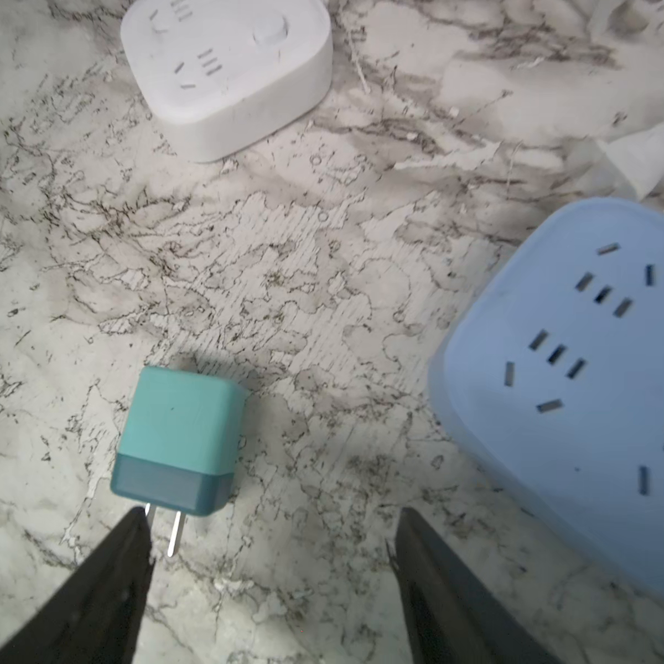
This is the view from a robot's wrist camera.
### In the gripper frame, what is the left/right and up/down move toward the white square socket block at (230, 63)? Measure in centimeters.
left by 2.5 cm and up by 11.2 cm

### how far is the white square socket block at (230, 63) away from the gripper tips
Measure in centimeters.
approximately 19.0 cm

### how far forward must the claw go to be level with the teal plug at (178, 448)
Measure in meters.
approximately 0.039 m

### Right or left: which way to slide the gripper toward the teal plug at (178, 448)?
left

